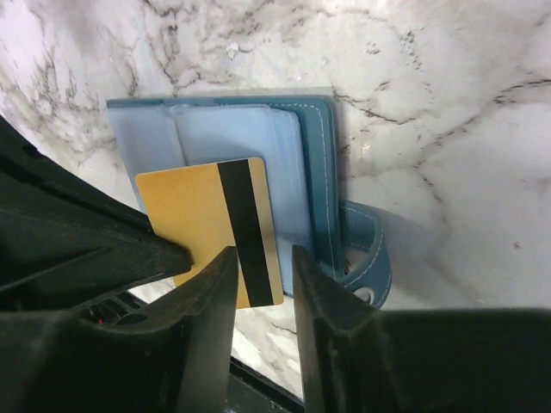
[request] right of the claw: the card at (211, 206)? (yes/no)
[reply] No
